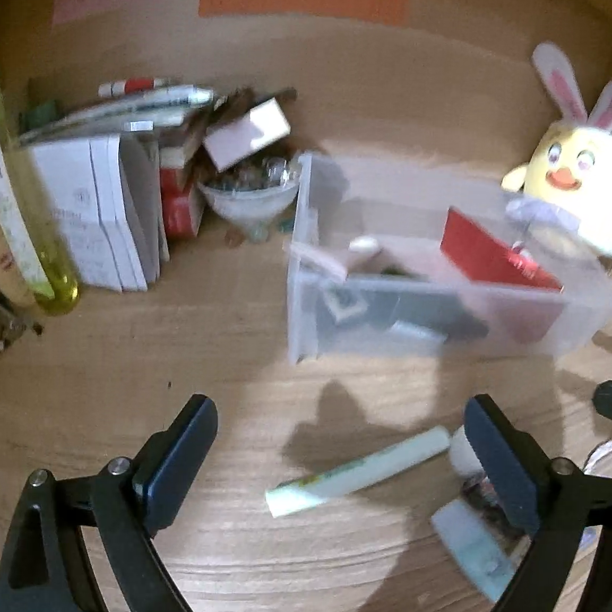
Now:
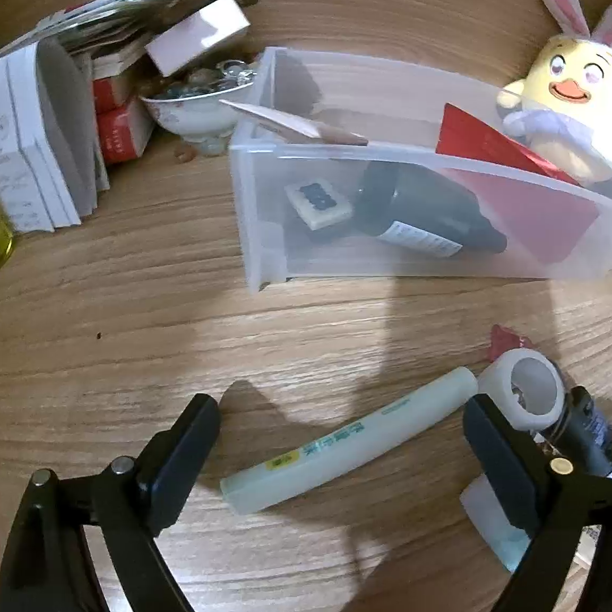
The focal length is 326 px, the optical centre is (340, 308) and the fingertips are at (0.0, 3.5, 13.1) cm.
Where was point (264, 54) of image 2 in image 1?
[302, 160]
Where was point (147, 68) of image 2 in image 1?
[203, 157]
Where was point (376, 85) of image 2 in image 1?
[393, 187]
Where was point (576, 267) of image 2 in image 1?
[552, 343]
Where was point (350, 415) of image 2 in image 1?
[357, 455]
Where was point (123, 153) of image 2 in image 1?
[183, 231]
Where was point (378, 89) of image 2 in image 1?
[395, 190]
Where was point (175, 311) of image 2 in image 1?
[230, 373]
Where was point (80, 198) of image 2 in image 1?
[148, 268]
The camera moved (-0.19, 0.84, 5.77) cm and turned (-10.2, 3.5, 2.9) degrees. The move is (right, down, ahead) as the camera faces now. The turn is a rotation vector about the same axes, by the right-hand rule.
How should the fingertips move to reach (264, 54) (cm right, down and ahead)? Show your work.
Same point in image 1: (302, 160)
Lens distortion: too large to triangulate
Estimated depth ≈ 15.9 cm
Right of the camera ≈ -4.9 cm
Down from the camera ≈ -16.4 cm
From the fingertips = (right, down, depth) − fingertips = (-4.9, -16.4, 15.9) − (0.0, 3.5, 13.1) = (-4.9, -19.9, 2.8) cm
Is that point where the fingertips would close? no
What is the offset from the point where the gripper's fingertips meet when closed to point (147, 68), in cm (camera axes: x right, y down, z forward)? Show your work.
Same point in image 1: (203, 157)
Lens distortion: too large to triangulate
Estimated depth ≈ 16.6 cm
Right of the camera ≈ -14.8 cm
Down from the camera ≈ -18.5 cm
From the fingertips = (right, down, depth) − fingertips = (-14.8, -18.5, 16.6) − (0.0, 3.5, 13.1) = (-14.8, -22.0, 3.5) cm
Is that point where the fingertips would close? no
